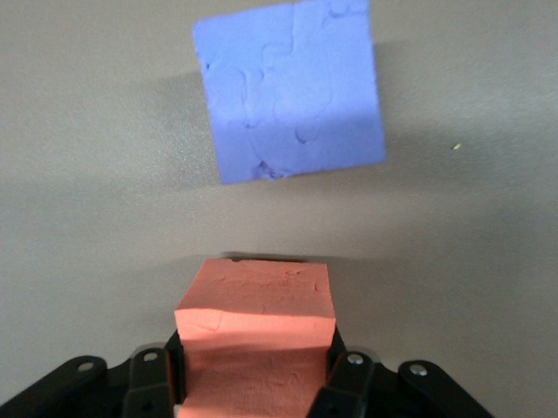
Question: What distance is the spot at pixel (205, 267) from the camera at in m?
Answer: 0.160 m

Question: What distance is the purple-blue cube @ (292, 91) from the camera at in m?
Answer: 0.116 m

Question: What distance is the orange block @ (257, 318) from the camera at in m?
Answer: 0.125 m

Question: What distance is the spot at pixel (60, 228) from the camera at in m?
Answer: 0.192 m

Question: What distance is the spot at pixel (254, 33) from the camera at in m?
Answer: 0.113 m

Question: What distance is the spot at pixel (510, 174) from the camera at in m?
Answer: 0.174 m

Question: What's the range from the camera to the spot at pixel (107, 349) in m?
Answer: 0.205 m

